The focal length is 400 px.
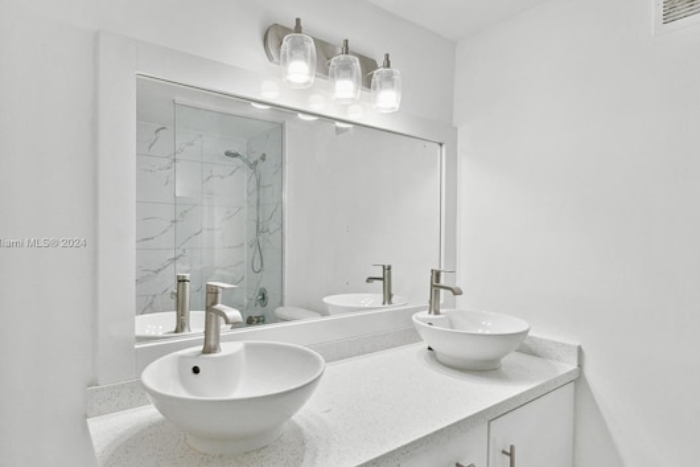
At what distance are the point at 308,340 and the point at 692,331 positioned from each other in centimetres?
131

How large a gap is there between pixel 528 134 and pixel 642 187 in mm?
505

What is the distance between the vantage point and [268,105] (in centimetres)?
145

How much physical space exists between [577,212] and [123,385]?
68.2 inches

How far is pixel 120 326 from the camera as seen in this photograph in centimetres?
110

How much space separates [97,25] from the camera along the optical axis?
1.11 meters

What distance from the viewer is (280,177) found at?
151 centimetres

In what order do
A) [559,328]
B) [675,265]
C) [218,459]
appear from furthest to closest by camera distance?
[559,328] → [675,265] → [218,459]

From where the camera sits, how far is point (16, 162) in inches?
39.7

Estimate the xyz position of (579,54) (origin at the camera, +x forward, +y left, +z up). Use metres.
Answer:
(1.64, -0.92, 0.72)

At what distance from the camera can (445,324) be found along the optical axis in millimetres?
1774

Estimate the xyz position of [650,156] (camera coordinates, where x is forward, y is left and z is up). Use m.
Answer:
(1.44, -1.07, 0.27)

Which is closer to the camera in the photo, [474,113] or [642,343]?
[642,343]

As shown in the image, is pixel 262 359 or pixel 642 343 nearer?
pixel 262 359

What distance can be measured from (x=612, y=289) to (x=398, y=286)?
0.85 m

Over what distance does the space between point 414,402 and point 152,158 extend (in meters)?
1.09

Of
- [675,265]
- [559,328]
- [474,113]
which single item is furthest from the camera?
[474,113]

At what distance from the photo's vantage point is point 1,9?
1.00 meters

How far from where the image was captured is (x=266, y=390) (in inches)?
43.6

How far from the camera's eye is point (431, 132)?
1962mm

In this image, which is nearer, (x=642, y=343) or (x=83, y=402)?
(x=83, y=402)

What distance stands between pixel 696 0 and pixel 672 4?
0.21ft

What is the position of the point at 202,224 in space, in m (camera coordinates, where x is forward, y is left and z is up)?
(1.31, 0.49, 0.03)
